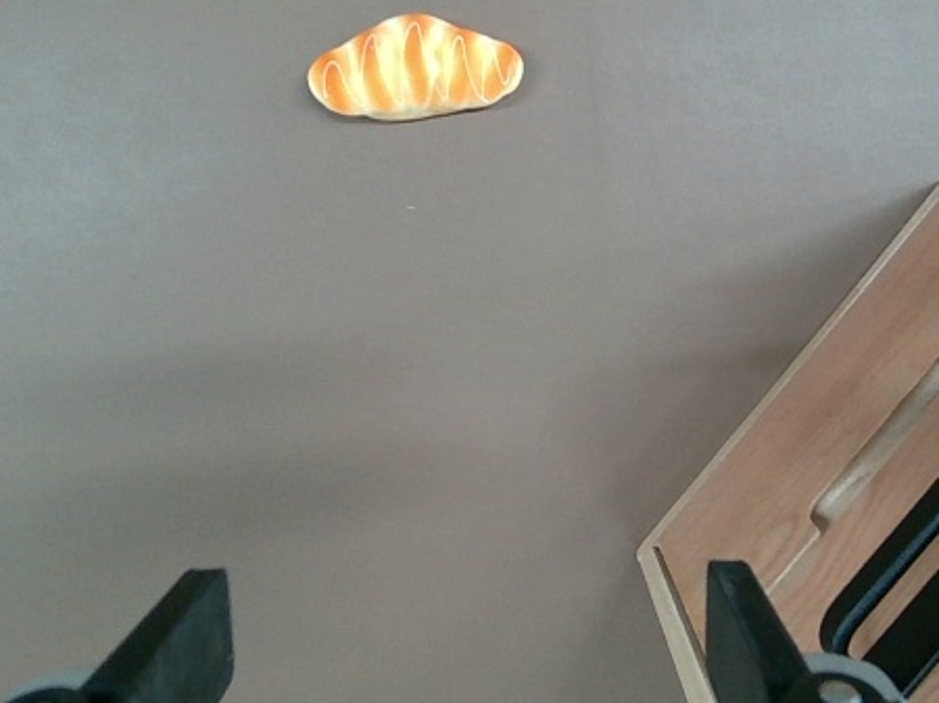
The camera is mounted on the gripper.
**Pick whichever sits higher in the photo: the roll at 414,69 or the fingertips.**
the roll at 414,69

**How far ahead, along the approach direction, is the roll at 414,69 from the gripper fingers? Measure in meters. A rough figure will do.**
0.35

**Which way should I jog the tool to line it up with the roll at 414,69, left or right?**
left

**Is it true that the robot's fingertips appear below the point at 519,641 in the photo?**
no

